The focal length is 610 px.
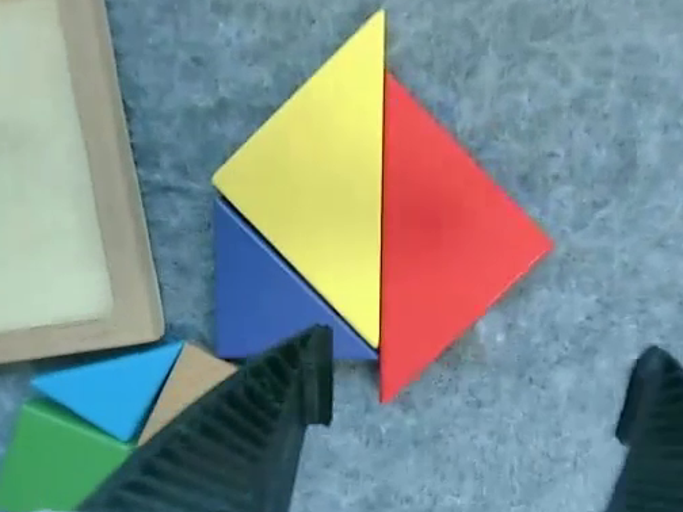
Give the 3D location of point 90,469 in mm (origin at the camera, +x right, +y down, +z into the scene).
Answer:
(-74, 63, 189)

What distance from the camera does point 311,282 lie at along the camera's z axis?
177mm

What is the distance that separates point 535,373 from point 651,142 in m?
0.076

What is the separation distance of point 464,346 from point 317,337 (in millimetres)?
82

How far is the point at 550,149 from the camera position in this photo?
0.575 ft

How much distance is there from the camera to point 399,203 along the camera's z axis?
0.172 metres

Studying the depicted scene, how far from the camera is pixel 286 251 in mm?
176

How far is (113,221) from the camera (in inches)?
7.04

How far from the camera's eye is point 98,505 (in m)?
0.081

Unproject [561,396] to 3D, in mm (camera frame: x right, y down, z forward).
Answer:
(67, 42, 184)

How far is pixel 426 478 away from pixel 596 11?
148 mm

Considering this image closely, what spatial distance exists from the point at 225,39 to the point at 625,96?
0.385 ft

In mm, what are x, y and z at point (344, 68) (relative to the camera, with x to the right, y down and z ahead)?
(1, -52, 168)

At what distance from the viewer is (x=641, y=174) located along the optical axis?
0.174m

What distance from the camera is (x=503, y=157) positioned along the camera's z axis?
0.579ft

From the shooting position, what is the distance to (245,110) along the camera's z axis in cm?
18.0

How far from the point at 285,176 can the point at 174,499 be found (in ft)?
0.348

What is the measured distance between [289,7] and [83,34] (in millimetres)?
58
